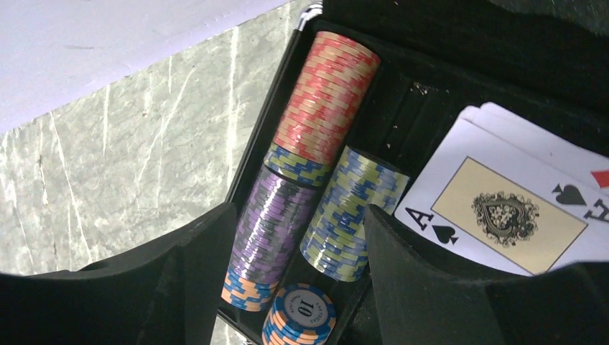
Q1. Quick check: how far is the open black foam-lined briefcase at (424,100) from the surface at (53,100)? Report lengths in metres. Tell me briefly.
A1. 0.364 metres

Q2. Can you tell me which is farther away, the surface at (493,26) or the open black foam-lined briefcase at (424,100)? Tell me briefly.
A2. That would be the open black foam-lined briefcase at (424,100).

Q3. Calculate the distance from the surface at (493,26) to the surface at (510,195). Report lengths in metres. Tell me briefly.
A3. Best guess: 0.080 metres.

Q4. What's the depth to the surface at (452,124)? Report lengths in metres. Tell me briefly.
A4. Roughly 0.164 metres from the viewpoint.

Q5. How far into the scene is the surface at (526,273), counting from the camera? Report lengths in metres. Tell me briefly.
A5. I'd estimate 0.152 metres.

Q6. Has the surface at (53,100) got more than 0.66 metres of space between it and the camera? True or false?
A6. false

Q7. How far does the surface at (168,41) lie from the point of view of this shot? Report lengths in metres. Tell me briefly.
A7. The camera is 0.252 metres from the surface at (168,41).

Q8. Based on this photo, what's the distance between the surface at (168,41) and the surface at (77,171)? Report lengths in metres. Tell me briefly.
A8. Just about 0.174 metres.

